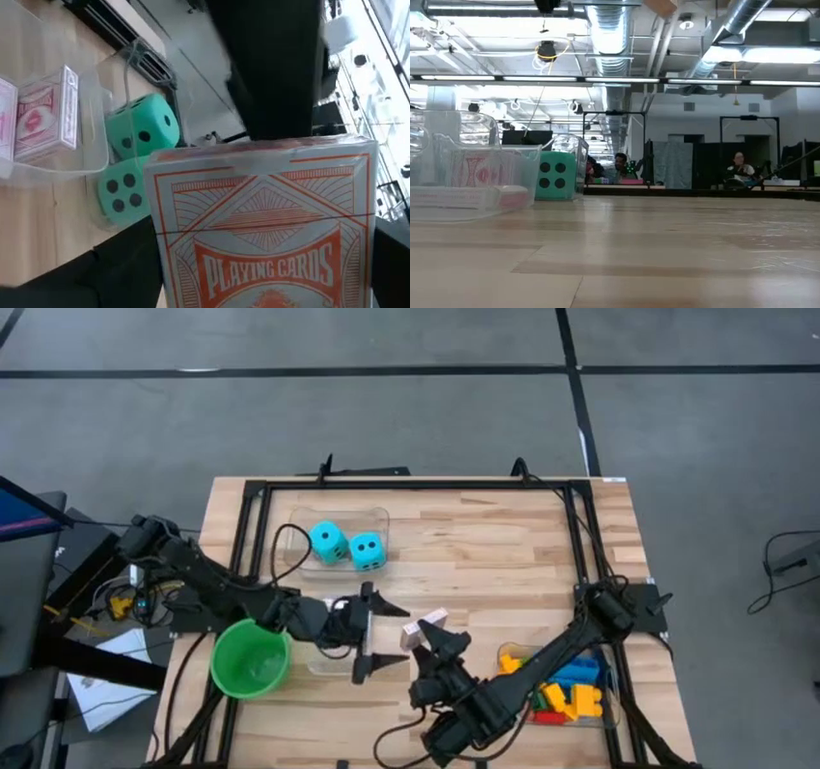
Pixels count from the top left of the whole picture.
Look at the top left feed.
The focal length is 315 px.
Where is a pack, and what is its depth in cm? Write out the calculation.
Position in the image: (263, 253)
Edge pixels: (157, 239), (373, 239)
Span in pixels = 373 - 157 = 216 px
Real span ≈ 6.2 cm
Distance = focal length × real span / span in pixels = 315 × 6.2 / 216 = 9.0 cm
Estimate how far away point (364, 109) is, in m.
4.856
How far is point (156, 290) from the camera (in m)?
0.091
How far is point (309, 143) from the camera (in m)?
0.085
